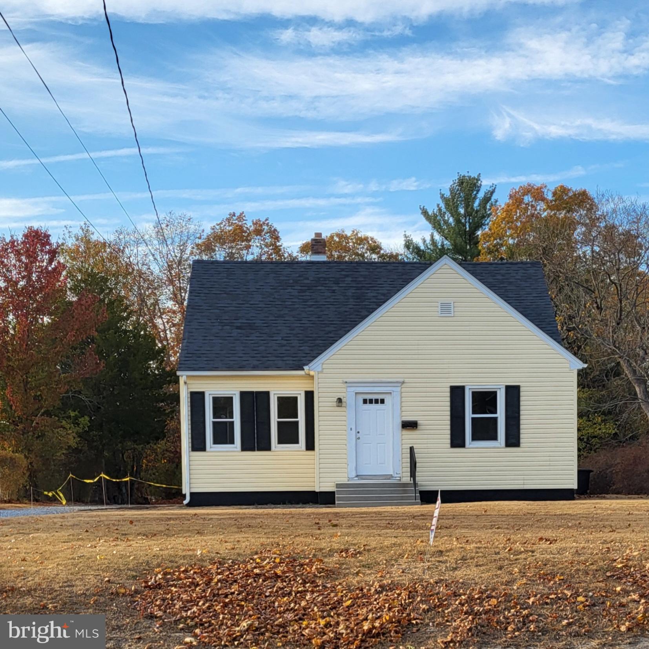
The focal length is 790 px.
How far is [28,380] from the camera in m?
21.9

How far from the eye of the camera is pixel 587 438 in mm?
27953

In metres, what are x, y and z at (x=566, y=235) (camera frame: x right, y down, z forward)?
(9.74, -3.58, 31.89)

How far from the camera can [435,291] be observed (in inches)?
750

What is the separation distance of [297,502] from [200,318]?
529 centimetres

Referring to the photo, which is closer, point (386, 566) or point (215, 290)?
point (386, 566)

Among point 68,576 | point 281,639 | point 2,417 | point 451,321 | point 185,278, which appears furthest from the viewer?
point 185,278

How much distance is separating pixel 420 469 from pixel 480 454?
151 cm

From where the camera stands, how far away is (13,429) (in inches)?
874

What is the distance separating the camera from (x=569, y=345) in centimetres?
3061

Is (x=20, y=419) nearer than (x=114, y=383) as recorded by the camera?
Yes

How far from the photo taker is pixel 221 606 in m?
7.82

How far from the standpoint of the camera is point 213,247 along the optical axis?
40.9 m

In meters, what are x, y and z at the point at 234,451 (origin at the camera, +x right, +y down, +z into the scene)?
(-2.18, 3.07, 19.11)

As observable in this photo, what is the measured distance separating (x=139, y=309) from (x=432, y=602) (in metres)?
31.6

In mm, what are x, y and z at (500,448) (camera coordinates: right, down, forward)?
(4224, 2971, 19000)

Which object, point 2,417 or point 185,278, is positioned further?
point 185,278

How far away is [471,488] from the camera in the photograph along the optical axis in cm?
1895

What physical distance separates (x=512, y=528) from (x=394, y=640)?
562 centimetres

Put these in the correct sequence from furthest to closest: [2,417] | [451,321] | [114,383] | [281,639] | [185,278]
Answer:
[185,278], [114,383], [2,417], [451,321], [281,639]

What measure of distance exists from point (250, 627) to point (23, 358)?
1611cm

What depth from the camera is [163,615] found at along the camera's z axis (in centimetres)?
767

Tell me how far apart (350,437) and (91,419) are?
12410 millimetres
